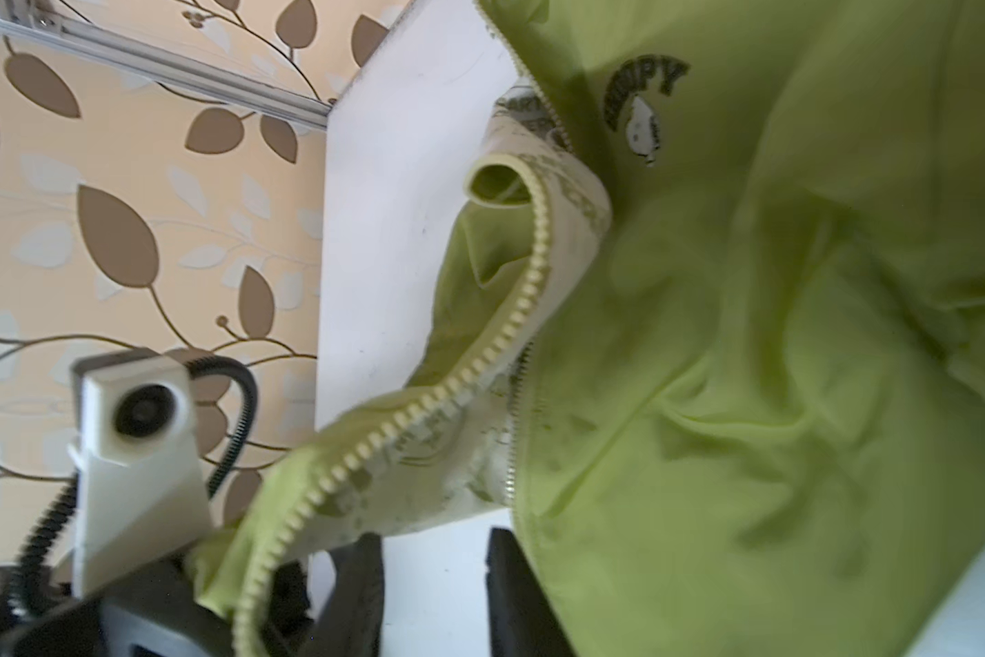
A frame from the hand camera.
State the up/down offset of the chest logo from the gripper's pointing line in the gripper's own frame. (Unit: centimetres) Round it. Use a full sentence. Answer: Aligning the fingers with the chest logo, as seen in the wrist camera, takes a vertical move of 7 cm up.
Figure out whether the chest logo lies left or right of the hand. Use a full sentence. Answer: With the gripper as reference, the chest logo sits to the right.
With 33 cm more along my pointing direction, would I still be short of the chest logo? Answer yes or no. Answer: No.
